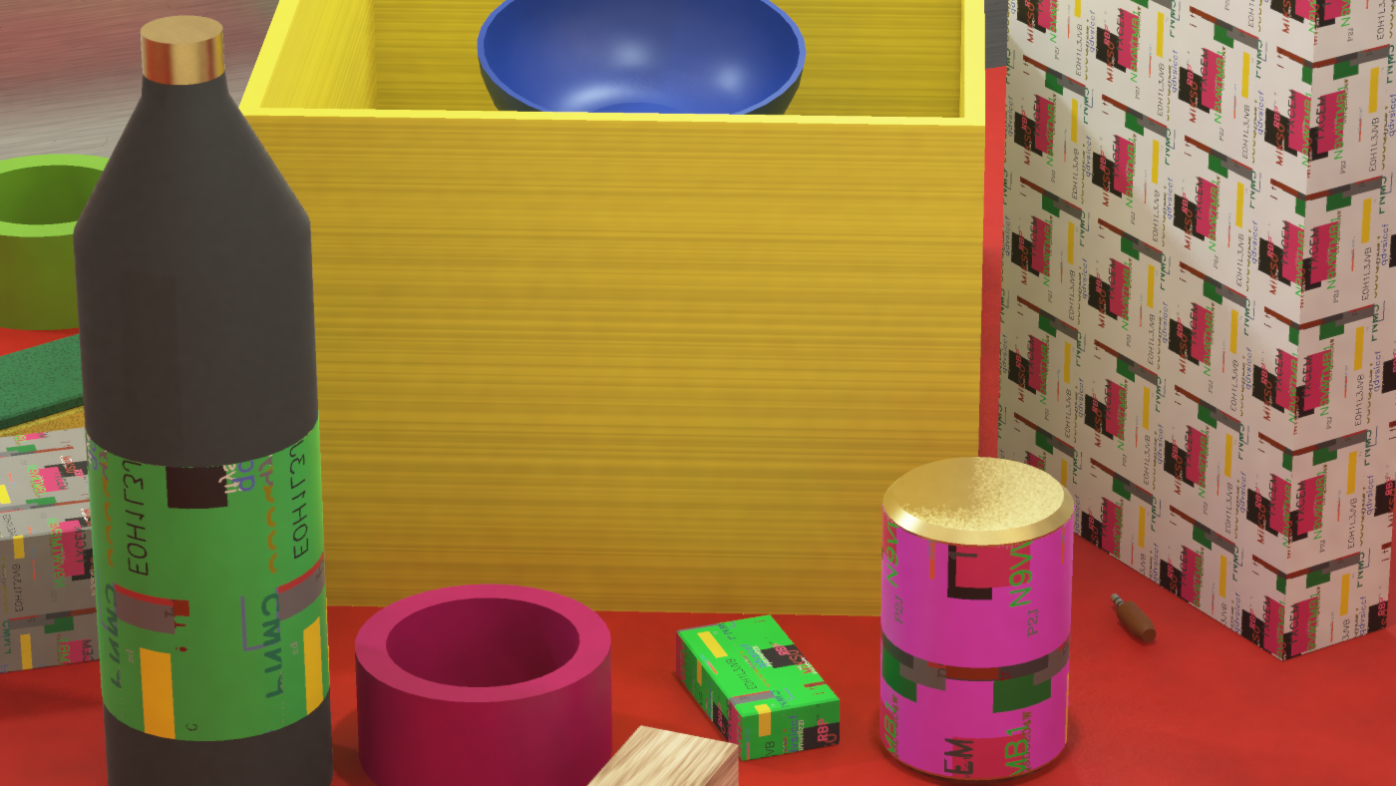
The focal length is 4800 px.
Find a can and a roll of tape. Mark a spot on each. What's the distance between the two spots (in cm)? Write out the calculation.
Can: at (975, 619), depth ≈ 183.9 cm
Roll of tape: at (484, 689), depth ≈ 184.5 cm
Offset in the image plane ≈ 19.0 cm
Depth offset = 184.5 - 183.9 = 0.6 cm
Straight-line distance = sqrt(offset in the image plane^2 + depth offset^2) = sqrt(19.0^2 + 0.6^2) = 19.0 cm
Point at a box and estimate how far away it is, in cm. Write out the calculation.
Position in the image: (757, 687)
Edges: (713, 721), (801, 653)
Apparent span = sqrt((801 - 713)^2 + (721 - 653)^2) = 111 px
Actual span ≈ 4.7 cm
Depth = focal length * actual span / apparent span = 4800 * 4.7 / 111 = 203.2 cm
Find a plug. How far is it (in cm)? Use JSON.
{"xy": [1134, 619], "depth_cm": 198.2}
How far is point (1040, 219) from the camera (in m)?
2.041
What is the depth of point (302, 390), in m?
1.793
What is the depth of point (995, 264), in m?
2.345
